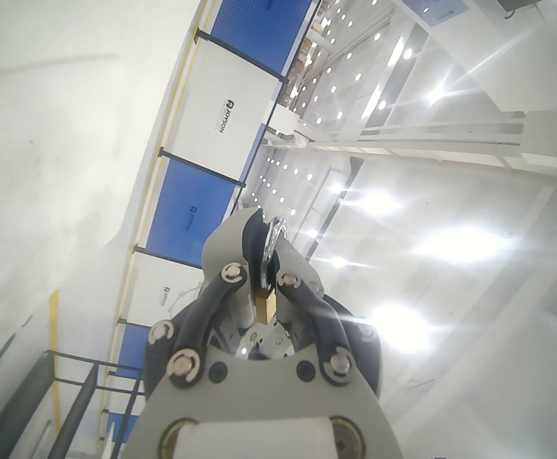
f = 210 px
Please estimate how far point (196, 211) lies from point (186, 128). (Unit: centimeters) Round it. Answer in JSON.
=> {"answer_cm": 116}
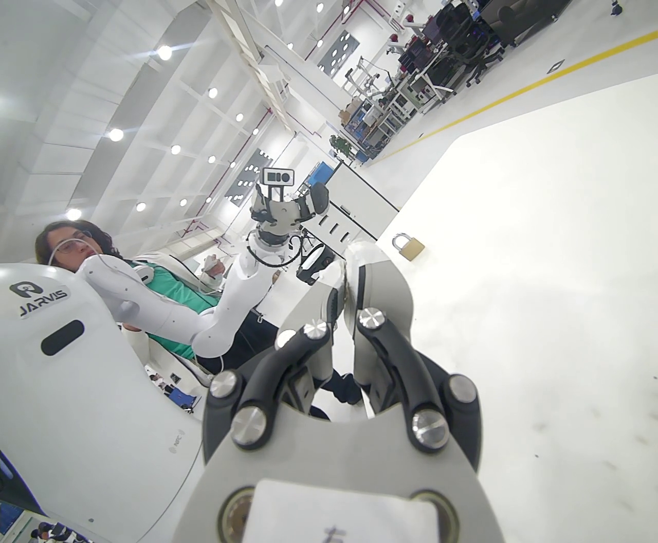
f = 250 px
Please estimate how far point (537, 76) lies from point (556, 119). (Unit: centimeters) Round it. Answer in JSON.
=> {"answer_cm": 272}
